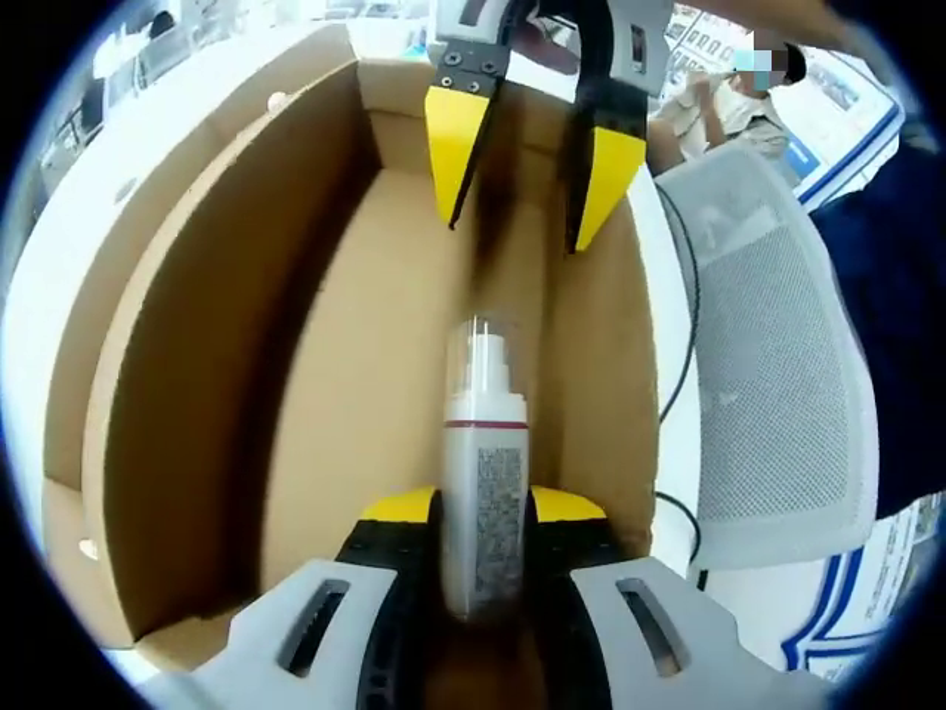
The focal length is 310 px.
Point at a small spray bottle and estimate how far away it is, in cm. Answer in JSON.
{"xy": [484, 487], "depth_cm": 9.9}
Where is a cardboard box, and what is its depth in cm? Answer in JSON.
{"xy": [268, 398], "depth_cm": 12.3}
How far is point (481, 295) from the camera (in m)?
0.175
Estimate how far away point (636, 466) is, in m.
0.079
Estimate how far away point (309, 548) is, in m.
0.106
